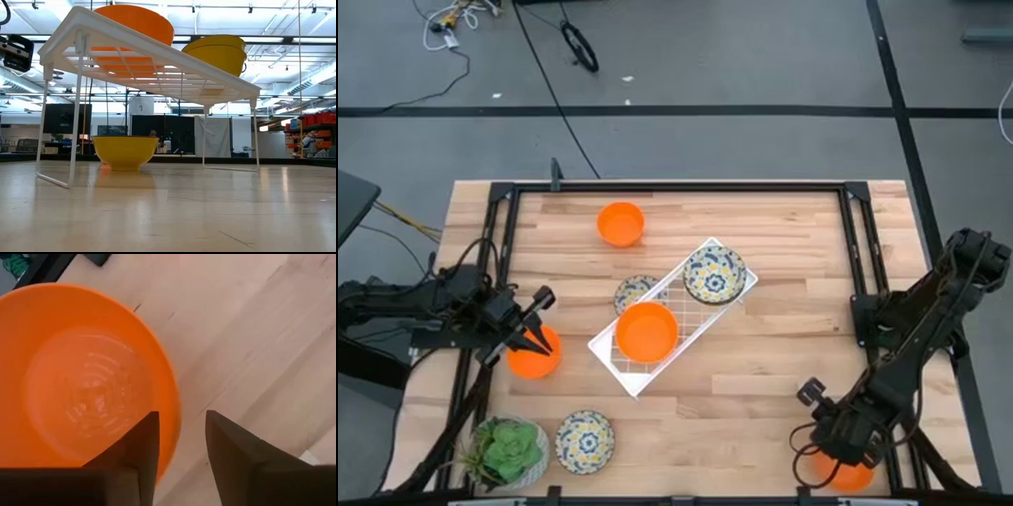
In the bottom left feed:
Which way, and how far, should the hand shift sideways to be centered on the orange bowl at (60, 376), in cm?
Left 7.6 centimetres
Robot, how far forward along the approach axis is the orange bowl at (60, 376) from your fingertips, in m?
0.041 metres
